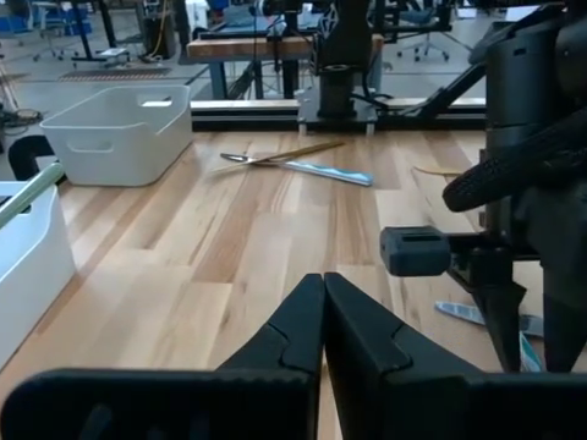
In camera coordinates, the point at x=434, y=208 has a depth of 433 mm.
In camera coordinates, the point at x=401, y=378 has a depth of 56 mm.
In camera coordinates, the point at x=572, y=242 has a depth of 172 mm.
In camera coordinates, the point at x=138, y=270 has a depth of 360 mm.
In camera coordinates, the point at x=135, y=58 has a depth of 4961 mm.
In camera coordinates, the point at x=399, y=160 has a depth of 544 mm.
